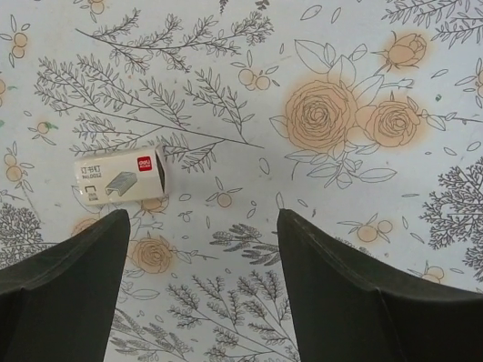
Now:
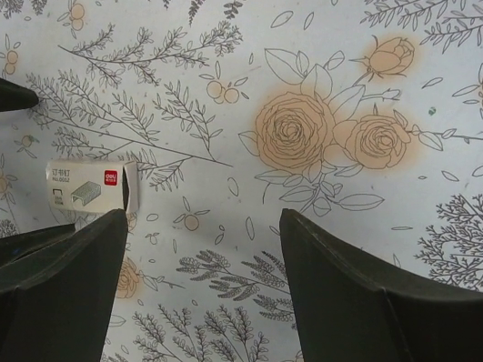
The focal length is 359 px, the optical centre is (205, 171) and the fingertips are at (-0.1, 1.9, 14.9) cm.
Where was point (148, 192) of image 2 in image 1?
[180, 174]
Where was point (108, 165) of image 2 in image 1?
[140, 152]
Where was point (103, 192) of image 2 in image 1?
[139, 179]
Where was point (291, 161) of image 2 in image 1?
[318, 142]
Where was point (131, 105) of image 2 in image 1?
[160, 91]
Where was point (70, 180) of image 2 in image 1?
[102, 175]
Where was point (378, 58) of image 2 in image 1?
[396, 51]
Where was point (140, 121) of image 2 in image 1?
[170, 107]
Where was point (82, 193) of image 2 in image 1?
[117, 184]
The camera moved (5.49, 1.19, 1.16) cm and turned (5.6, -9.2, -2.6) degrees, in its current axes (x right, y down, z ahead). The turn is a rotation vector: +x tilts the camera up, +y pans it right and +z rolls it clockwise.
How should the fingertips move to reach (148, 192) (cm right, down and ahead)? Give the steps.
Match in image 1: (180, 174)
Lens distortion: small
With the camera's turn undone = (180, 174) rotated by (-5.6, 9.2, 2.6) degrees = (237, 209)
Disparity in x = 237 - 148 = 89 px
Pixels from centre = 237 - 205 = 32 px
Depth = (focal length · move right - pixels from centre · move ahead) / disparity = (359 · 5.49 - 32 · 1.16) / 89 = (1970.91 - 37.12) / 89 = 1933.79 / 89 = 21.7 cm
Right of the camera = (x - centre x) · depth / focal length = (148 - 205) · 21.7 / 359 = -3.4 cm
Down from the camera = (y - centre y) · depth / focal length = (192 - 171) · 21.7 / 359 = 1.3 cm
From the fingertips = (right, down, depth) - fingertips = (-3.4, 1.3, 21.7) - (-0.1, 1.9, 14.9) = (-3.3, -0.6, 6.8) cm
If I closed now, would that point be between the fingertips? no
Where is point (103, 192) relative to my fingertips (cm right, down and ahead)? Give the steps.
Match in image 1: (139, 179)
Lens distortion: small
With the camera's turn undone = (139, 179) rotated by (-5.6, 9.2, 2.6) degrees = (196, 212)
Disparity in x = 196 - 103 = 93 px
Pixels from centre = 196 - 205 = -9 px
Depth = (focal length · move right - pixels from centre · move ahead) / disparity = (359 · 5.49 - (-9) · 1.16) / 93 = (1970.91 - (-10.44)) / 93 = 1981.35 / 93 = 21.3 cm
Right of the camera = (x - centre x) · depth / focal length = (103 - 205) · 21.3 / 359 = -6.1 cm
Down from the camera = (y - centre y) · depth / focal length = (192 - 171) · 21.3 / 359 = 1.2 cm
From the fingertips = (right, down, depth) - fingertips = (-6.1, 1.2, 21.3) - (-0.1, 1.9, 14.9) = (-6.0, -0.7, 6.4) cm
If I closed now, would that point be between the fingertips? no
